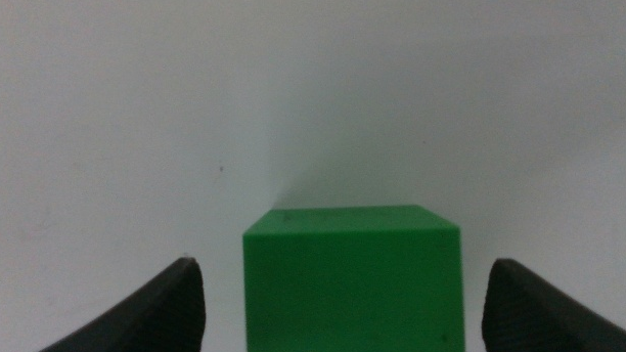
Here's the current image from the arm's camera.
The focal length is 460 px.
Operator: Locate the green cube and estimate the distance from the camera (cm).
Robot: (352, 281), 10.2 cm
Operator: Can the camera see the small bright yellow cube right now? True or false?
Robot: false
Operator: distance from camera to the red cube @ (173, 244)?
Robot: I don't see a red cube.
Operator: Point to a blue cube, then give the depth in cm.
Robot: I don't see a blue cube.
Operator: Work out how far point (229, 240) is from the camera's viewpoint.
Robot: 15.4 cm
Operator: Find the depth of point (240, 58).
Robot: 15.4 cm
